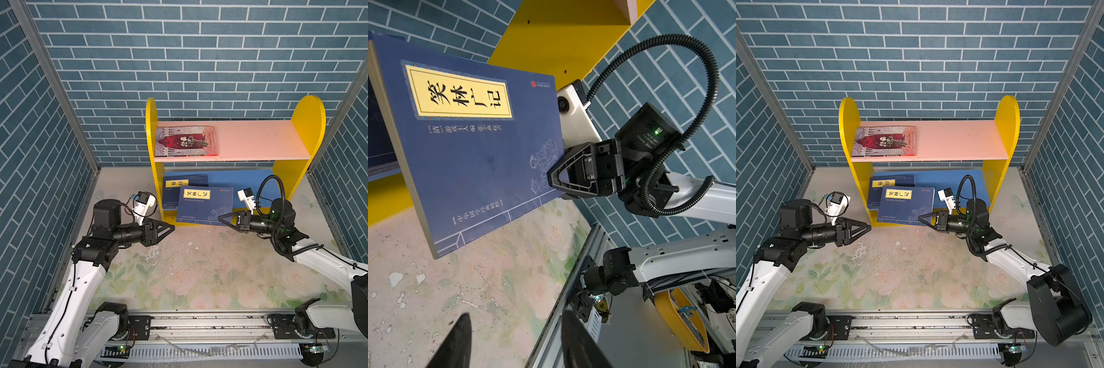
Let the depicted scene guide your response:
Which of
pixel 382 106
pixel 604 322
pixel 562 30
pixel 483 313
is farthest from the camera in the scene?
pixel 604 322

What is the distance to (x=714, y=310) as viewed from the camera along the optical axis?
4.035ft

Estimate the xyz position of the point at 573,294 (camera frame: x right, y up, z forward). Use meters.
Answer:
(0.053, -0.264, 0.525)

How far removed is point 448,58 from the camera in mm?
146

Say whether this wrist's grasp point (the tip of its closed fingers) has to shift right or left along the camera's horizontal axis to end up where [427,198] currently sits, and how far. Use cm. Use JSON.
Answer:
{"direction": "left", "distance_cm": 6.3}

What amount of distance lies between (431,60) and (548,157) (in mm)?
140

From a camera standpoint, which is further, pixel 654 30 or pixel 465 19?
pixel 654 30

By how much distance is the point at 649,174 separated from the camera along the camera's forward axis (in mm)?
320

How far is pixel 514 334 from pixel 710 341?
114.8 cm

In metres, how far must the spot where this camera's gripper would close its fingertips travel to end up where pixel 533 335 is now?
0.375

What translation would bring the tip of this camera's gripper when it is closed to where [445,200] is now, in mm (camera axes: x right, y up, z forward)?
(-56, 47, 42)

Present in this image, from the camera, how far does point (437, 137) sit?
131 millimetres

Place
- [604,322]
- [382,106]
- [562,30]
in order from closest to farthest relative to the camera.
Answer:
[382,106] < [562,30] < [604,322]

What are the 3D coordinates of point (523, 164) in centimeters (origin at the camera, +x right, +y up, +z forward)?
(-3.0, 1.8, 20.4)

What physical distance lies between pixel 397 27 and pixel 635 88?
0.672 metres

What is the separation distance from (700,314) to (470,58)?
1.521m

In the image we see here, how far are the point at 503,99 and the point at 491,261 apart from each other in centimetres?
31.7

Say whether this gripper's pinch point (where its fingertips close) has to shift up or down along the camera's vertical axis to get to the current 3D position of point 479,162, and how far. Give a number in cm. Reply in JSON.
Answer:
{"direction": "up", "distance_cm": 7.4}

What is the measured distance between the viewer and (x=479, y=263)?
379 millimetres

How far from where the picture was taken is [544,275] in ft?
1.629

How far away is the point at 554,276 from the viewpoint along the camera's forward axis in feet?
1.707

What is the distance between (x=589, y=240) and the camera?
0.747 m

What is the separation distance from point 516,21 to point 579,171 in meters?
0.400

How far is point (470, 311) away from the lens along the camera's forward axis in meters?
0.320

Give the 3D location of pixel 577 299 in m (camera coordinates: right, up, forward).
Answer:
(0.060, -0.273, 0.519)

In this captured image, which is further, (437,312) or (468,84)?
(437,312)
